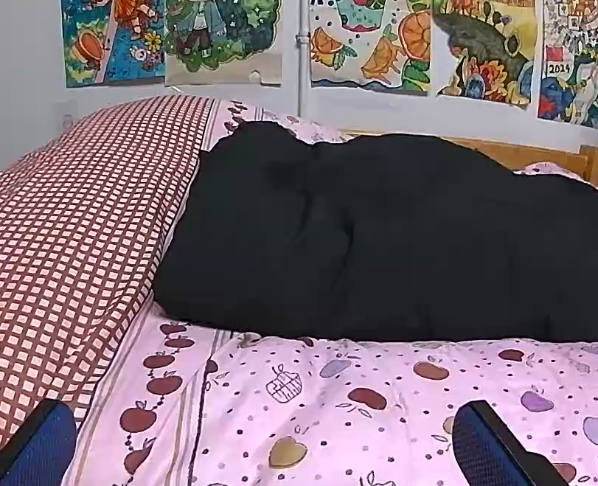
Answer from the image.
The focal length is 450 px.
For my depth test, please say which of the pink quilt at [345, 484] and pixel [477, 365] is the farther object. -> pixel [477, 365]
Distance of the large black garment at [419, 240] from the lens? Answer in cm. -> ~32.8 cm
